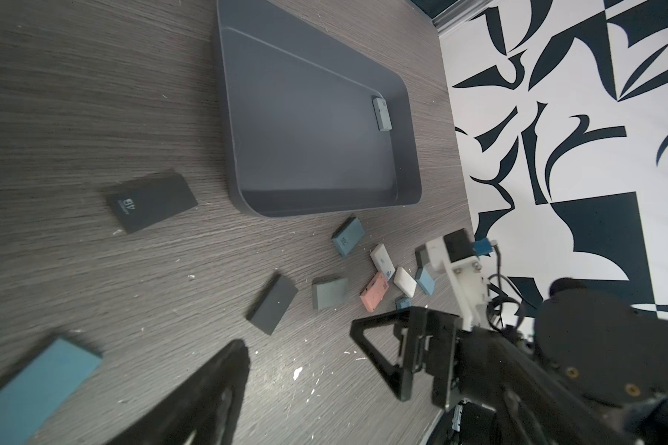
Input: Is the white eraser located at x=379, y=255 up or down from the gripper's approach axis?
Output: down
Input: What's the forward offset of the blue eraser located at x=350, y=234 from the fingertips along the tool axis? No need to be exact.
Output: 8 inches
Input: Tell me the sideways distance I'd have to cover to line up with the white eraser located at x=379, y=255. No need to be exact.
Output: right: 1 inch
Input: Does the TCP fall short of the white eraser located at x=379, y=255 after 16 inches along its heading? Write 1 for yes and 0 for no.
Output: 0
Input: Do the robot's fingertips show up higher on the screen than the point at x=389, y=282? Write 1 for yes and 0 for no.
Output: 0
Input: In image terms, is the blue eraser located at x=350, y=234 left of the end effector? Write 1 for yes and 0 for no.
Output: 1
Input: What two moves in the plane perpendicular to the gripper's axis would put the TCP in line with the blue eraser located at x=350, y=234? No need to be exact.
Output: left: 1 inch, then down: 3 inches
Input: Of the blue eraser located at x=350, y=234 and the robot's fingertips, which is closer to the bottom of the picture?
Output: the robot's fingertips
